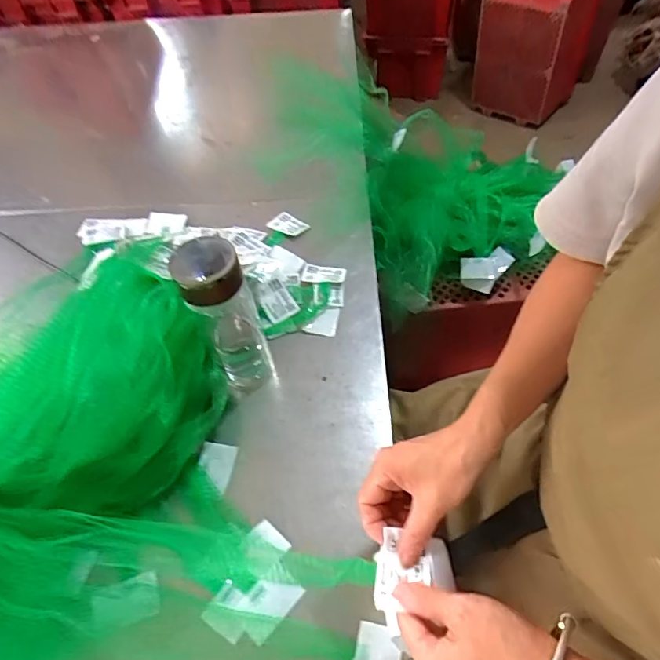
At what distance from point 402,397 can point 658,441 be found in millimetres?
413

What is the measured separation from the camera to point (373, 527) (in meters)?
0.367

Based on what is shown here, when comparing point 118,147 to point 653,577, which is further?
point 118,147

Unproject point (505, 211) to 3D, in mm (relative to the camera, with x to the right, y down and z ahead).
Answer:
(354, -238, 912)

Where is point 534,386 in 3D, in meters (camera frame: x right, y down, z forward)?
(0.165, 0.046, 0.362)

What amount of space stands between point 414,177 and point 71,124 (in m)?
0.799

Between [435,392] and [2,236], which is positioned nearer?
[435,392]

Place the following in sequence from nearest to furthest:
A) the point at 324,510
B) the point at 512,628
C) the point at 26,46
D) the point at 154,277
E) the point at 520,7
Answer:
the point at 512,628, the point at 324,510, the point at 154,277, the point at 26,46, the point at 520,7

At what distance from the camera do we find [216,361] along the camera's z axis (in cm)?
55.7

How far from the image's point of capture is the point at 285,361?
595 mm

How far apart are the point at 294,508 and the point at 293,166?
0.619 meters

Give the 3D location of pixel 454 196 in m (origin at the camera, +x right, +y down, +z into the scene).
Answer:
(0.256, -0.272, 0.935)

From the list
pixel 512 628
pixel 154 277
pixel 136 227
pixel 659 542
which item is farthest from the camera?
pixel 136 227

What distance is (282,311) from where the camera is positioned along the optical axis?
632mm

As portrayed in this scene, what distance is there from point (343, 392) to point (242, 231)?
1.039 ft

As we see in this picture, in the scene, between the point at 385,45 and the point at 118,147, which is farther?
the point at 385,45

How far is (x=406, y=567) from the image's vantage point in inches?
13.81

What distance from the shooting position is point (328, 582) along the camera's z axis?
35.1cm

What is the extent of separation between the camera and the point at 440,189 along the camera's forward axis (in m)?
0.931

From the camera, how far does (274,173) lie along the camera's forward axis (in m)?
0.868

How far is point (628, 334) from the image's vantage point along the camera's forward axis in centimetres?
23.6

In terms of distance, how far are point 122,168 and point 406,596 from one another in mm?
1171

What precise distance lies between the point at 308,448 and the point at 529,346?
27.9 cm
